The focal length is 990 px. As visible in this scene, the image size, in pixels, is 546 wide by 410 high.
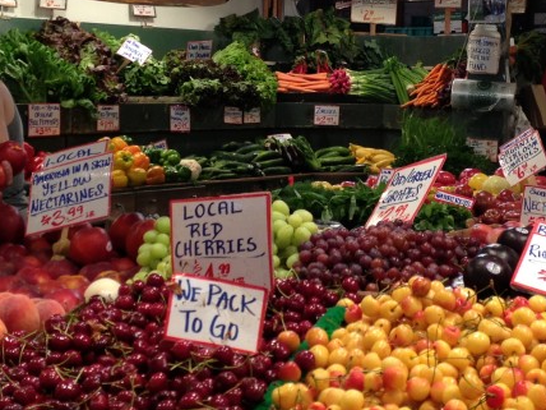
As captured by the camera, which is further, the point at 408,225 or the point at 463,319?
the point at 408,225

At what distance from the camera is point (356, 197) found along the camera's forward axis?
15.5ft

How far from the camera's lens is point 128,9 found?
368 inches

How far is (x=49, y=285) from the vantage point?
107 inches

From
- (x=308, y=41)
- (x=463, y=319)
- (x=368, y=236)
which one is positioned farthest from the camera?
(x=308, y=41)

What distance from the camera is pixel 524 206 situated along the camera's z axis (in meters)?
3.01

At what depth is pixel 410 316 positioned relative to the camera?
212cm

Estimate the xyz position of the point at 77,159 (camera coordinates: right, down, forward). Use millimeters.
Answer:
(-562, -134, 2894)

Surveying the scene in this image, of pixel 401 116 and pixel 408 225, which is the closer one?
pixel 408 225

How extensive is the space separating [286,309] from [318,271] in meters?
0.37

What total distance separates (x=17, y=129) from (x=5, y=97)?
30 cm

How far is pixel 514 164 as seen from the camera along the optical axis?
4.23m

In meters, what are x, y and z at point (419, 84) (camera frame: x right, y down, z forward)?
(1.19, -0.97, 7.97)

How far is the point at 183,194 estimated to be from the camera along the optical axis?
6.64 m

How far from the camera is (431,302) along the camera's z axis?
211 cm

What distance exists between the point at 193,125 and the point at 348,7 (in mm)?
5419

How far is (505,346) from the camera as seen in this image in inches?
73.2

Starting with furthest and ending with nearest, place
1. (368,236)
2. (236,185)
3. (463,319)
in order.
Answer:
(236,185) > (368,236) > (463,319)

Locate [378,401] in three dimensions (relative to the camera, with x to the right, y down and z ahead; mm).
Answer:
(195, 360, 1845)

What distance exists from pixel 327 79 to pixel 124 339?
662cm

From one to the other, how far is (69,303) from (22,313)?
256 mm

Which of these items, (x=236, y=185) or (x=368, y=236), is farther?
(x=236, y=185)

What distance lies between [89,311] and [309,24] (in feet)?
24.4
